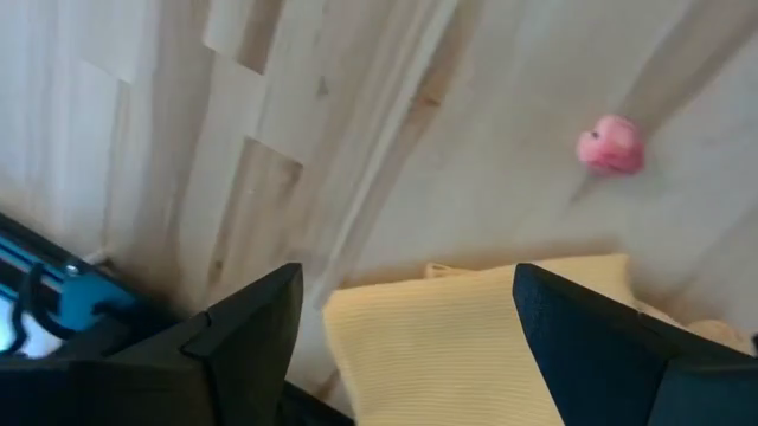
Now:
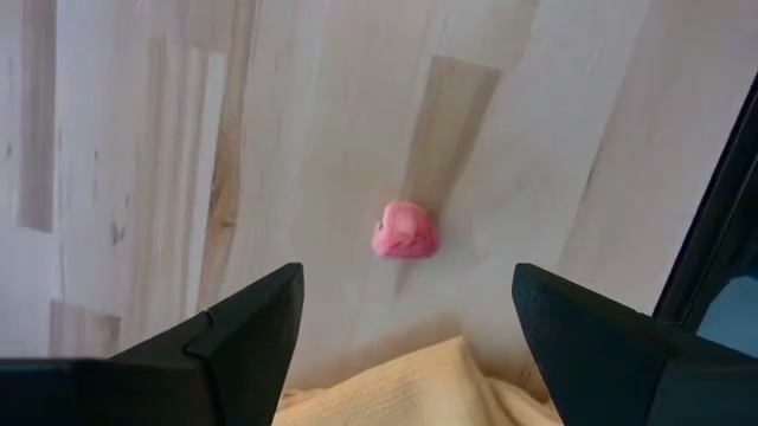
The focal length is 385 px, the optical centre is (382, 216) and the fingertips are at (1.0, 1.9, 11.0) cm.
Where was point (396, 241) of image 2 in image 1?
[610, 151]
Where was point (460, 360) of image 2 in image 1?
[618, 275]
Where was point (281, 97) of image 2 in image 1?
out of view
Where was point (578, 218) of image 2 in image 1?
out of view
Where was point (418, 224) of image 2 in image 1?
[634, 142]
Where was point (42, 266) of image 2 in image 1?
[246, 104]
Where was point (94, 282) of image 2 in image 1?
[289, 128]
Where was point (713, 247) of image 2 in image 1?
out of view
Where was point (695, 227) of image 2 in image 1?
out of view
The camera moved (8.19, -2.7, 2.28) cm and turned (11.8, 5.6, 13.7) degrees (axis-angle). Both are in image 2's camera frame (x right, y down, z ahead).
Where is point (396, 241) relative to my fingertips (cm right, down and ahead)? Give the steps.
Match in image 1: (610, 151)
Lens distortion: small
With the camera's turn undone = (610, 151) rotated by (-11.8, -5.6, -13.7) degrees = (546, 187)
Shift in x = 546 - 396 = 150 px
Pixels from centre = 546 - 382 = 164 px
Depth = (focal length × move right - pixels from centre × move ahead) / shift = (385 × 8.19 - 164 × 2.28) / 150 = (3153.15 - 373.92) / 150 = 2779.23 / 150 = 18.5 cm
Right of the camera = (x - centre x) × depth / focal length = (396 - 382) × 18.5 / 385 = 0.7 cm
Down from the camera = (y - centre y) × depth / focal length = (241 - 216) × 18.5 / 385 = 1.2 cm
From the fingertips = (right, down, depth) - fingertips = (0.7, 1.2, 18.5) - (1.0, 1.9, 11.0) = (-0.3, -0.7, 7.5) cm
Would the fingertips close on that exact spot? no
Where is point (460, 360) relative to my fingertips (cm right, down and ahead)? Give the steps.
Match in image 1: (618, 275)
Lens distortion: small
With the camera's turn undone = (618, 275) rotated by (-11.8, -5.6, -13.7) degrees = (593, 300)
Shift in x = 593 - 460 = 133 px
Pixels from centre = 593 - 382 = 211 px
Depth = (focal length × move right - pixels from centre × move ahead) / shift = (385 × 8.19 - 211 × 2.28) / 133 = (3153.15 - 481.08) / 133 = 2672.07 / 133 = 20.1 cm
Right of the camera = (x - centre x) × depth / focal length = (460 - 382) × 20.1 / 385 = 4.1 cm
Down from the camera = (y - centre y) × depth / focal length = (360 - 216) × 20.1 / 385 = 7.5 cm
From the fingertips = (right, down, depth) - fingertips = (4.1, 7.5, 20.1) - (1.0, 1.9, 11.0) = (3.1, 5.6, 9.1) cm
Would the fingertips close on that exact spot? no
